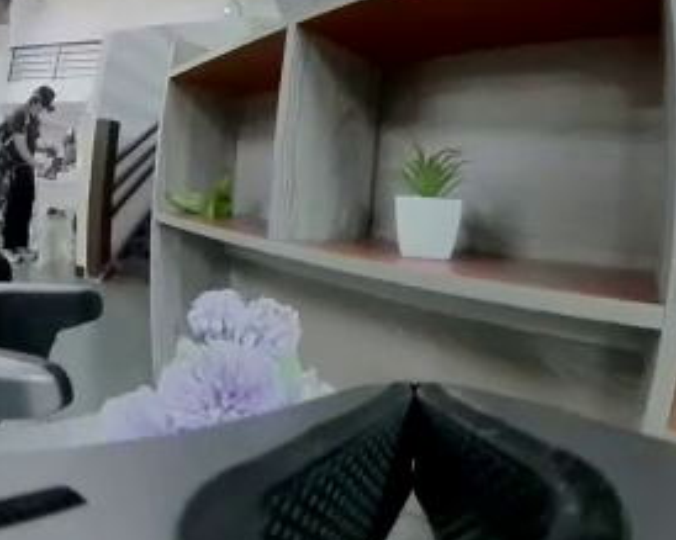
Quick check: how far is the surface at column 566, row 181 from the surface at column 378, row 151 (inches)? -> 8.2 inches
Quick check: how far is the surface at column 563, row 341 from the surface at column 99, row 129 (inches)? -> 135.6 inches
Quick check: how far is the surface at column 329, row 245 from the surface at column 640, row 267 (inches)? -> 10.5 inches
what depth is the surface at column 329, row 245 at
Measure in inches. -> 13.3 inches
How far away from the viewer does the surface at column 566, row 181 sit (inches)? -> 10.7 inches
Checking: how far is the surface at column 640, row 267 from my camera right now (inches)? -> 9.4 inches
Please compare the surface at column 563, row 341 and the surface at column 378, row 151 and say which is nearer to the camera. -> The surface at column 563, row 341
